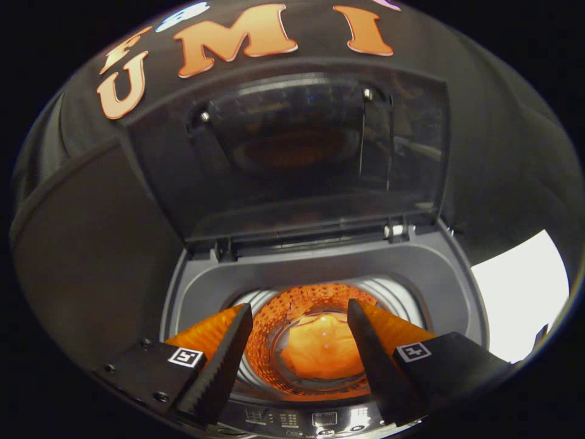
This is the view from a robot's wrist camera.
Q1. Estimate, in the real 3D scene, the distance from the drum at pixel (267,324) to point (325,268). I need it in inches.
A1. The actual distance between the drum at pixel (267,324) and point (325,268) is close to 4.7 in.

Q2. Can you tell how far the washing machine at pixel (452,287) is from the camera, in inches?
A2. Measured from the camera, the washing machine at pixel (452,287) is 6.3 in away.

